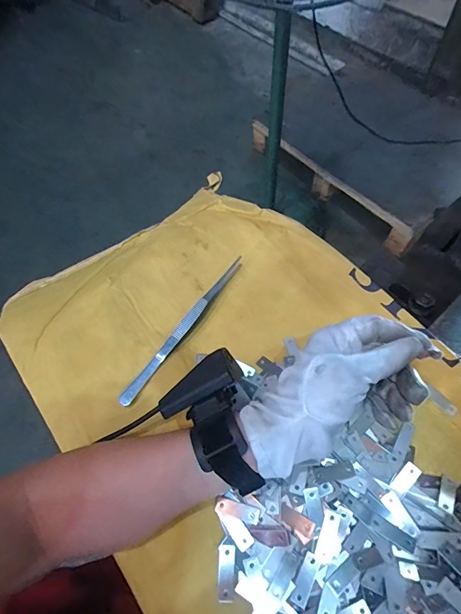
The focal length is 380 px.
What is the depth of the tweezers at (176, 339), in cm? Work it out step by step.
Edge pixels: (241, 257), (121, 405)
Real span across the line of sight ~ 19.2 cm
Span in pixels = sqrt((241 - 121)**2 + (405 - 257)**2) = 191 px
Distance = focal length * real span / span in pixels = 380 * 19.2 / 191 = 38.2 cm
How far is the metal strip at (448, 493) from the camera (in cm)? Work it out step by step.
Edge pixels: (449, 479), (445, 511)
Real span across the line of sight ~ 2.7 cm
Span in pixels = sqrt((449 - 445)**2 + (511 - 479)**2) = 32 px
Distance = focal length * real span / span in pixels = 380 * 2.7 / 32 = 32.1 cm
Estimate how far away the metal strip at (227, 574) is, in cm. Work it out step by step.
Edge pixels: (226, 538), (225, 603)
Real span across the line of sight ~ 4.9 cm
Span in pixels = sqrt((226 - 225)**2 + (603 - 538)**2) = 65 px
Distance = focal length * real span / span in pixels = 380 * 4.9 / 65 = 28.6 cm
